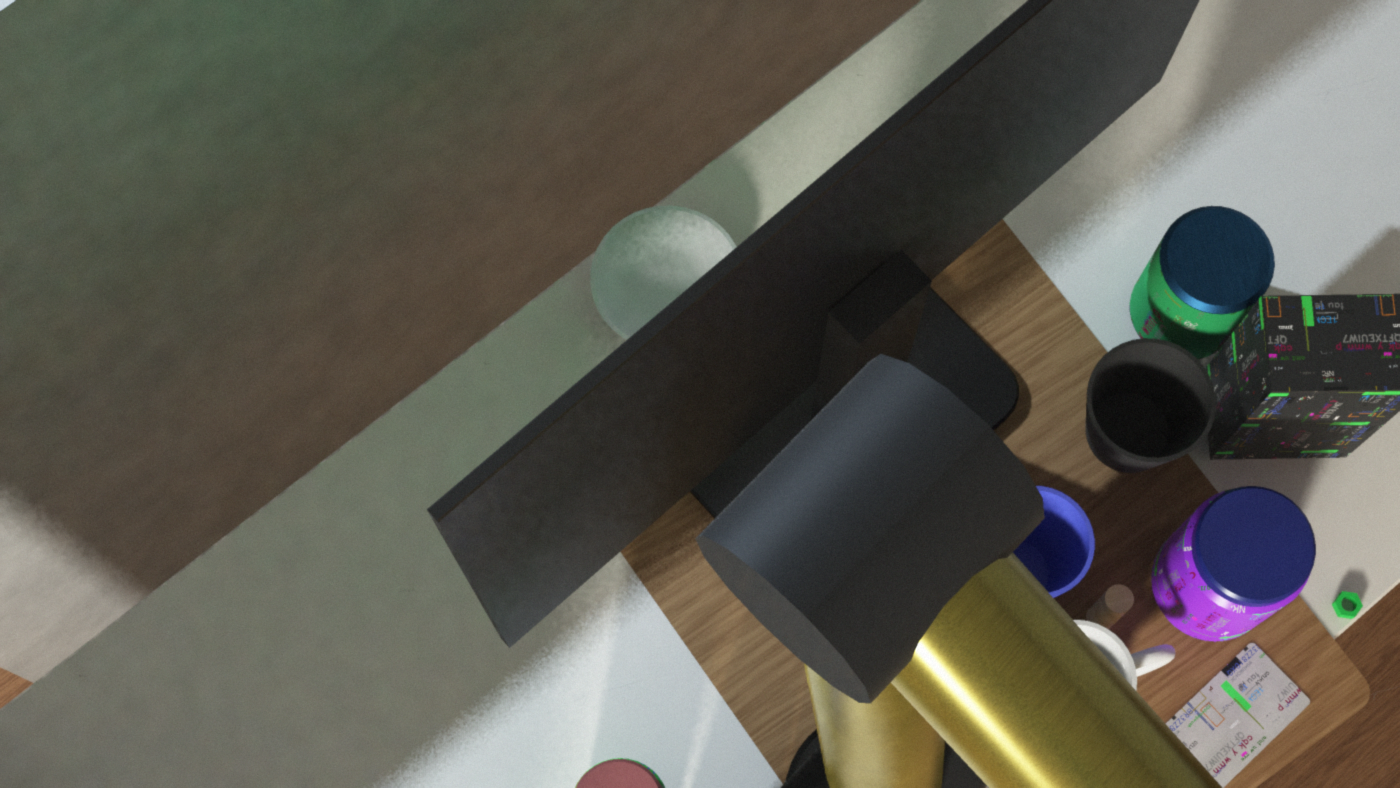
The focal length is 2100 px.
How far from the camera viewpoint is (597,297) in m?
1.428

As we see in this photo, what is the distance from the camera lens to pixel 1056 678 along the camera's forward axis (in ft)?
2.496

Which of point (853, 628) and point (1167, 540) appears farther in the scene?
point (1167, 540)

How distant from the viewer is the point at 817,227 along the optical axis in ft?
3.290

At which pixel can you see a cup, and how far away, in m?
(1147, 405), 1.429 m

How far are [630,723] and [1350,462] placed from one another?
517mm

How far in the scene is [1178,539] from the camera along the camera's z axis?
1.320 meters

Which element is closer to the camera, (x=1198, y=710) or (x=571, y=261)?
(x=1198, y=710)

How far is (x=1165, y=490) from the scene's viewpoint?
4.646 feet

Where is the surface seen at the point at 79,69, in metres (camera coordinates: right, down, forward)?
(-0.355, -0.185, 1.199)

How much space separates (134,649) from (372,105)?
41.2 cm

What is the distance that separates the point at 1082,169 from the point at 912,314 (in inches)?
13.40

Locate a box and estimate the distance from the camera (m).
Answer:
[1306,377], 1.269 m

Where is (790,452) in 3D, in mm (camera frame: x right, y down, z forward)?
(33, 21, 757)

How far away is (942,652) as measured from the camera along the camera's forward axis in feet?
2.463

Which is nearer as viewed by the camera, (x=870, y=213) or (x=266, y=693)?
(x=870, y=213)

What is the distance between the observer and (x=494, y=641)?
1391mm

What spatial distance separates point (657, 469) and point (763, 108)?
3.214ft

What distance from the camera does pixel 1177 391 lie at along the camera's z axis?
1.397m
